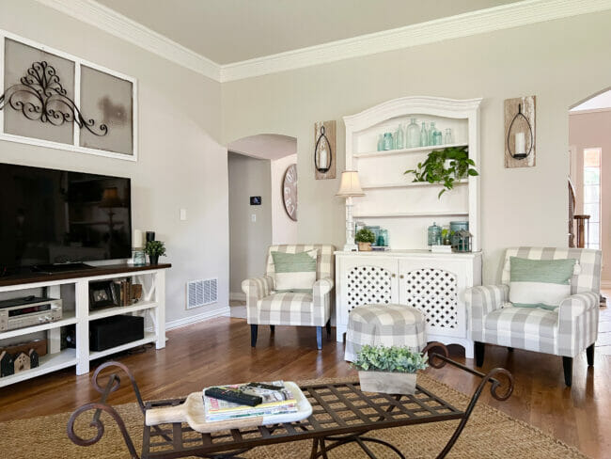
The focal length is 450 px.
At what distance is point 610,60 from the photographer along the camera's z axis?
354 cm

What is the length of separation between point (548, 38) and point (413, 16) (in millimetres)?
1136

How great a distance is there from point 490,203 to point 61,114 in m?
3.63

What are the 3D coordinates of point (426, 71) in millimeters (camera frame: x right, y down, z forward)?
(1137, -1490, 4219)

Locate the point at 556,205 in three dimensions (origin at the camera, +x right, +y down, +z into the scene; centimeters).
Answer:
(207, -20, 369)

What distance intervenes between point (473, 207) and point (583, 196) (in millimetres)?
5166

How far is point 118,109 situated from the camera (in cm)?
400

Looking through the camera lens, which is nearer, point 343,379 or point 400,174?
point 343,379

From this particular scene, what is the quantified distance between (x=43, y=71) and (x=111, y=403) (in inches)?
98.6

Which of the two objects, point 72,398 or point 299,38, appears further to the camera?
point 299,38

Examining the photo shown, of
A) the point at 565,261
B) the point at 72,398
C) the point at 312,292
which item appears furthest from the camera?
the point at 312,292

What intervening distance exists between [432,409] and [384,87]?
11.4 feet

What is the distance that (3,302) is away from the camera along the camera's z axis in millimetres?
2938

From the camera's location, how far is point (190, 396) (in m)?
1.63

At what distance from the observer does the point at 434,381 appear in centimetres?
290

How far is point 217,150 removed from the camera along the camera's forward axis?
5258 mm

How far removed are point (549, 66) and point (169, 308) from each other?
4.11 metres

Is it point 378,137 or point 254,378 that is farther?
point 378,137

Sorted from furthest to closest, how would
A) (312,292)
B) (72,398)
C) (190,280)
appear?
(190,280) > (312,292) > (72,398)

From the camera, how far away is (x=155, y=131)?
4.39 metres

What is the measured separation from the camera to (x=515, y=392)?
272 centimetres

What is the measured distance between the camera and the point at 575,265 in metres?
3.26

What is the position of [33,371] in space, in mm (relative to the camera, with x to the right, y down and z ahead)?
(-1750, 910, 2883)
